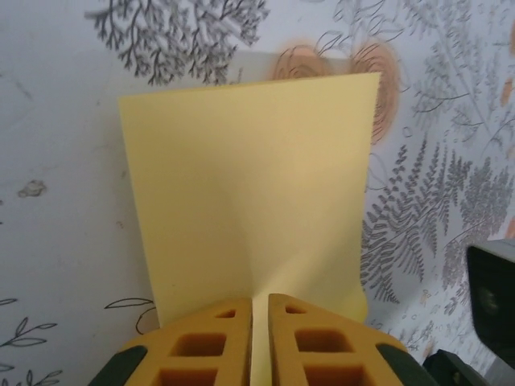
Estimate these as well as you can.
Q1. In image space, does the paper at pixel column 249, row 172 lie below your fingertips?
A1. no

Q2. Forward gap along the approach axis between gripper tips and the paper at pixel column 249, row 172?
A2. 13 millimetres

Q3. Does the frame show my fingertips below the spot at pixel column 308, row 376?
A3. no

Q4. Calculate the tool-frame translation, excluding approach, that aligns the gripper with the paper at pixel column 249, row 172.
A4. left: 3 millimetres and up: 39 millimetres

